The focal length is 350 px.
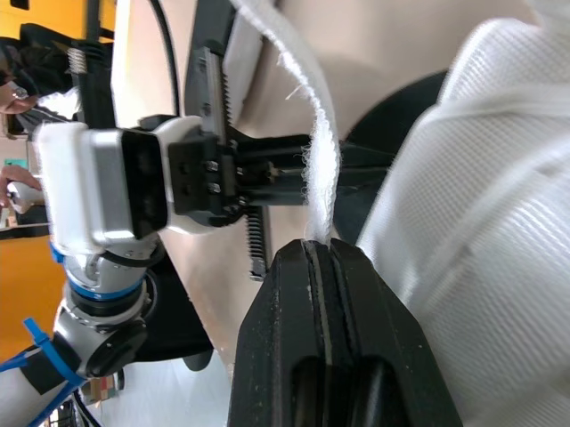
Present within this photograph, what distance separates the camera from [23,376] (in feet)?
0.96

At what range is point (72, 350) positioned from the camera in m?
0.30

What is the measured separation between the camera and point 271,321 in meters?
0.06

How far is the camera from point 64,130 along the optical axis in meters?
0.12

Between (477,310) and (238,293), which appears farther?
(238,293)

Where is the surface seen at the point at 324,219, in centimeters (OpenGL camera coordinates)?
(1.0, -0.1, -8.7)

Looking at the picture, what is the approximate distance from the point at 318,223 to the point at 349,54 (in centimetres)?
13.3

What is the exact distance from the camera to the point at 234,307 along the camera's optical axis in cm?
29.9

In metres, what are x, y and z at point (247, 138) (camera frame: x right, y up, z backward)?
(-0.020, 0.040, -0.180)

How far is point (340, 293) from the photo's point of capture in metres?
0.07

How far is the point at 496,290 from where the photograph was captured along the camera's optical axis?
0.07 metres

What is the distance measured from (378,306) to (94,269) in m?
0.23

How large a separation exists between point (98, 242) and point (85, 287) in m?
0.16

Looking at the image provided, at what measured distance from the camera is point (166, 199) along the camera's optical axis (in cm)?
15.8

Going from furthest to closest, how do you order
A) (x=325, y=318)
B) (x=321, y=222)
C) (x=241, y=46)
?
1. (x=241, y=46)
2. (x=321, y=222)
3. (x=325, y=318)

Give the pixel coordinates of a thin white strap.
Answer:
(313,142)

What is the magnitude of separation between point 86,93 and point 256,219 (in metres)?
0.10

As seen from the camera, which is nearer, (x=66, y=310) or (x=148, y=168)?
(x=148, y=168)
